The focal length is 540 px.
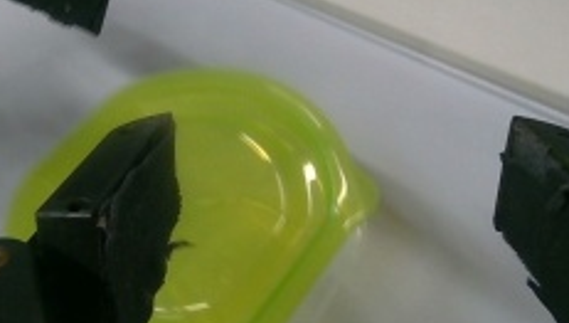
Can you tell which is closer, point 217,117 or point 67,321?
point 67,321

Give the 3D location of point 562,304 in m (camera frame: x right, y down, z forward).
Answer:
(0.043, 0.022, 0.083)

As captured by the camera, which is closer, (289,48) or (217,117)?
(217,117)

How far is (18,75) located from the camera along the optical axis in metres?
0.306

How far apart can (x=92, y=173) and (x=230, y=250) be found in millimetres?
76

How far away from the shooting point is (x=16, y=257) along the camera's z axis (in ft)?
0.222

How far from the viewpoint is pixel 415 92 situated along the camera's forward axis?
245 millimetres

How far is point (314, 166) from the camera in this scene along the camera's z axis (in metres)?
0.156

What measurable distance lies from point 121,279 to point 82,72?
24.9 centimetres

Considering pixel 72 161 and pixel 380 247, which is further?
pixel 380 247

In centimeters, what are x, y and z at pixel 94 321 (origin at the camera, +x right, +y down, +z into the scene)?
(-2.5, 2.1, 7.3)

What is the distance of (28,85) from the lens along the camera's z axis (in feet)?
0.980

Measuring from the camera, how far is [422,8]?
10.05 inches

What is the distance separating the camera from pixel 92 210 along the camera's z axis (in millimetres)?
69

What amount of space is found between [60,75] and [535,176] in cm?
27.4

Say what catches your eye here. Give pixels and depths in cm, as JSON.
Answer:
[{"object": "container", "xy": [257, 191], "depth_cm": 16.0}]

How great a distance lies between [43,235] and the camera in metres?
0.069

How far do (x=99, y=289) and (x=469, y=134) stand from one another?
18.9 centimetres
